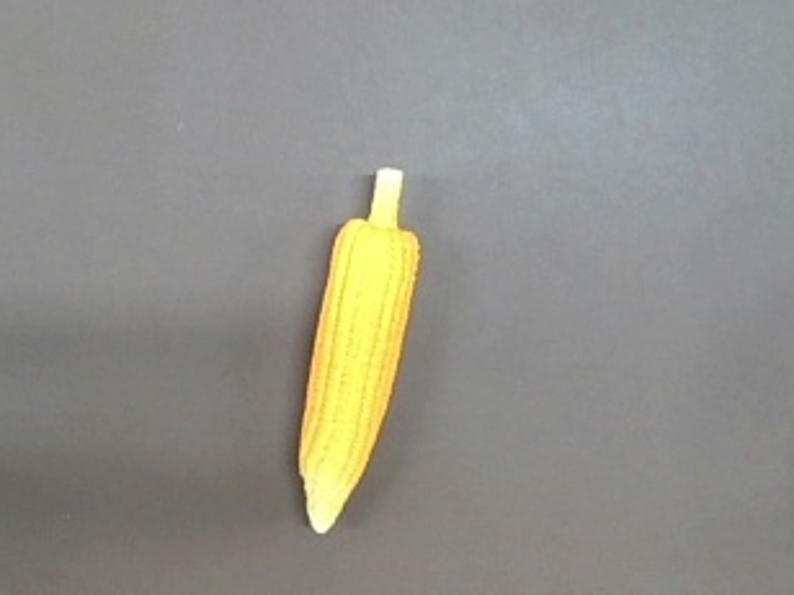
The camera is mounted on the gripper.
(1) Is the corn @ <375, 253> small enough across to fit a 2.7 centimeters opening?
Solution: no
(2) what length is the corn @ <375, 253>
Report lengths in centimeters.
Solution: 20.8
